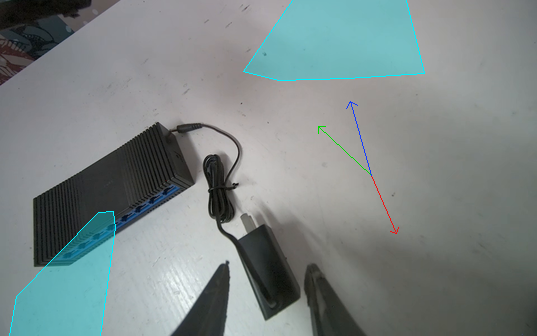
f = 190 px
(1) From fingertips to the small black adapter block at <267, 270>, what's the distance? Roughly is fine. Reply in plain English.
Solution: I estimate 34 mm.
